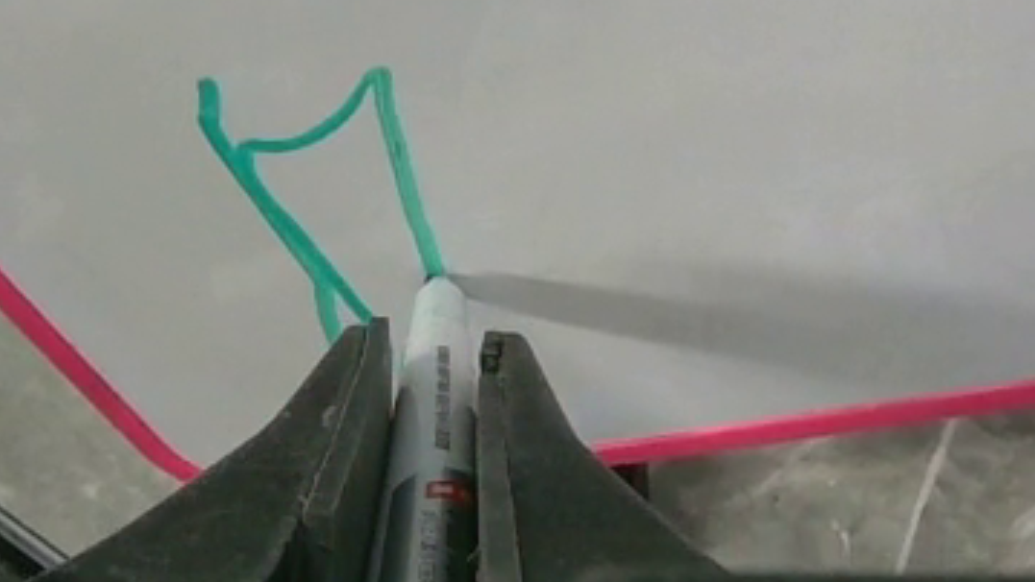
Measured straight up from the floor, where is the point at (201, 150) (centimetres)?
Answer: 9.1 centimetres
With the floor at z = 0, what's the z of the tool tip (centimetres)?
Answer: 10.7 centimetres
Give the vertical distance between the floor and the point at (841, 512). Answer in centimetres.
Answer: 0.0 centimetres
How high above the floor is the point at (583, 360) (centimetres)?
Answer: 4.3 centimetres
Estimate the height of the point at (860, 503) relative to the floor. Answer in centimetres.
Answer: 0.0 centimetres
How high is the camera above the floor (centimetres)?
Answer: 24.3 centimetres
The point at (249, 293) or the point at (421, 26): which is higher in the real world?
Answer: the point at (421, 26)
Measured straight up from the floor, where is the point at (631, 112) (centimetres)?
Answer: 8.2 centimetres
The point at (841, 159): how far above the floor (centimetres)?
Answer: 6.8 centimetres
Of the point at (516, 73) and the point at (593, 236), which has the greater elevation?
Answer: the point at (516, 73)
